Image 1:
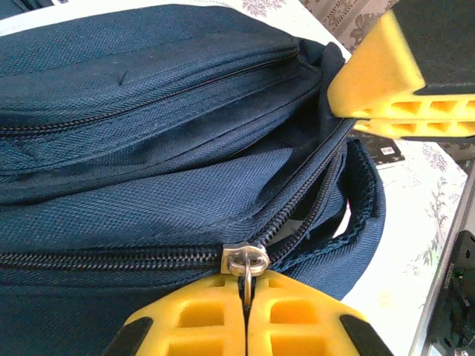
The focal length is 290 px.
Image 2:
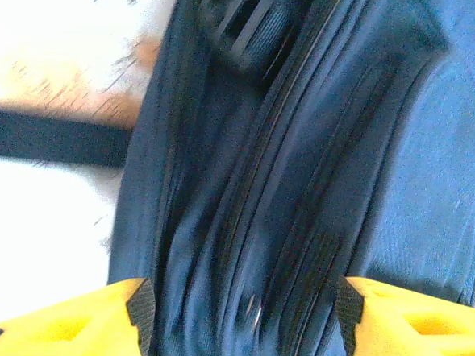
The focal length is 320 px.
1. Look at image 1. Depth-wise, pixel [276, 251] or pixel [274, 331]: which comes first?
Pixel [274, 331].
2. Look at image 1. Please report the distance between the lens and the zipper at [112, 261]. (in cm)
7.6 cm.
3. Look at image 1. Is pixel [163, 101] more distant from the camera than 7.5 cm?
Yep.
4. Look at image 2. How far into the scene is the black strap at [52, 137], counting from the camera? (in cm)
14.6 cm.
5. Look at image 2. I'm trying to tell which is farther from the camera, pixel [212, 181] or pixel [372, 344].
Pixel [212, 181].
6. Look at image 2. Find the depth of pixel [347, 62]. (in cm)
13.4 cm.
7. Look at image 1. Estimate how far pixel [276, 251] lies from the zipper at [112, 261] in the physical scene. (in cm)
4.6 cm.
